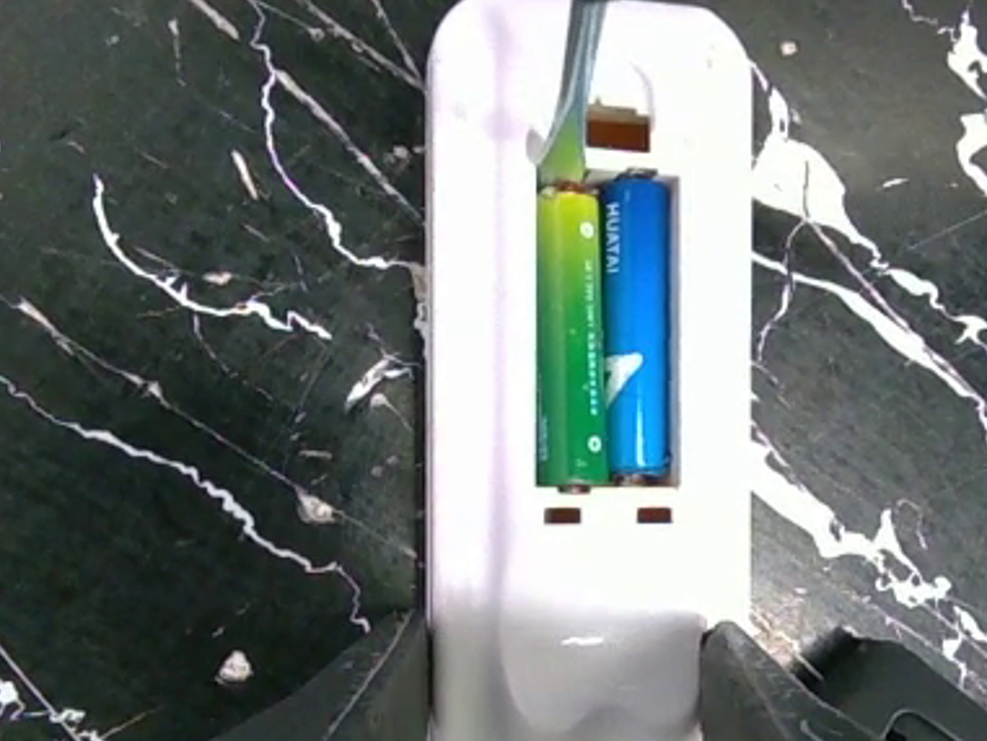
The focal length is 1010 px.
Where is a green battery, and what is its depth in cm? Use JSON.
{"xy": [573, 459], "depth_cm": 14.4}
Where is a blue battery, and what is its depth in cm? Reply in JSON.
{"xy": [635, 205], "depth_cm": 14.6}
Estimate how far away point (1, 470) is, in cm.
14.5
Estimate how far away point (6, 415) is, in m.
0.14
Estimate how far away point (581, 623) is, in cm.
14.7
